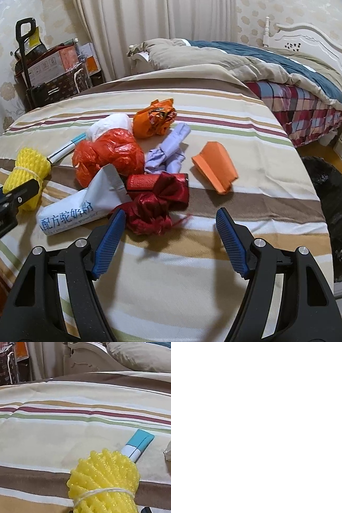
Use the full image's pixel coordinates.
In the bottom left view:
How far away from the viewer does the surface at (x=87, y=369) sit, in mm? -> About 1217 mm.
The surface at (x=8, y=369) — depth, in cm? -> About 95.4 cm.
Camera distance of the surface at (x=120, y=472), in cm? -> About 11.1 cm.
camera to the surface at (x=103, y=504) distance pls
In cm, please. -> About 9.1 cm.
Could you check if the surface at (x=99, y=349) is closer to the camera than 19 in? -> Nope.
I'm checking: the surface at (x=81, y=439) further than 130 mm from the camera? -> Yep.
